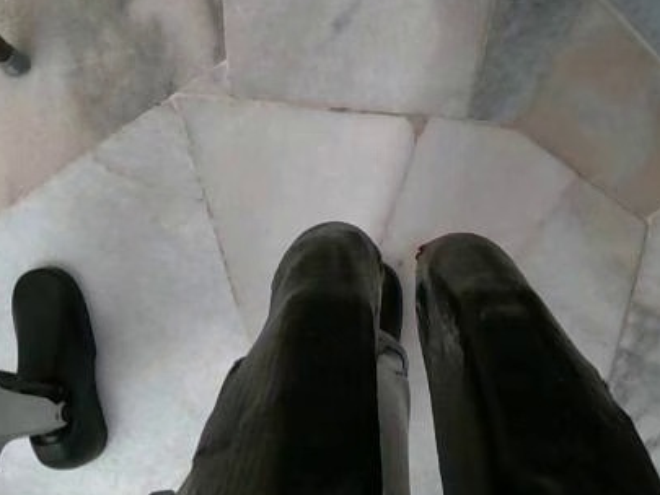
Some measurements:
Query: does point (82,196) exceed 100 centimeters in distance from the camera
Result: No.
Query: Range to point (466,70) in cm? Digits only.
Result: 62.2
Query: Point (466,70) is how far from point (82,196) in cm? Digits only.
Result: 40.2
Query: Distance, point (74,251) to point (7,430) in cm? Digits only.
Result: 19.0
Query: point (7,430) or point (121,129) nearer to camera
Result: point (7,430)
Query: How far back from the lens is point (297,15) in cm? Digits only.
Result: 63.5
Query: Point (74,251) closer than 40 centimeters to the lens?
Result: No.
